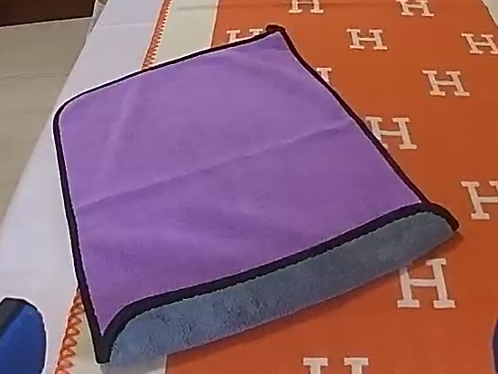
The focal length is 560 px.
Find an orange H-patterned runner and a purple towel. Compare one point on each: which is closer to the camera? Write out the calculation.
Orange H-patterned runner: at (447, 351), depth ≈ 36.8 cm
Purple towel: at (229, 161), depth ≈ 51.7 cm
Depths: 36.8 < 51.7
Closer: orange H-patterned runner
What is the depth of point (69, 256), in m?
0.447
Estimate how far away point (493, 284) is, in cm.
40.7
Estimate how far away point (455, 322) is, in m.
0.385
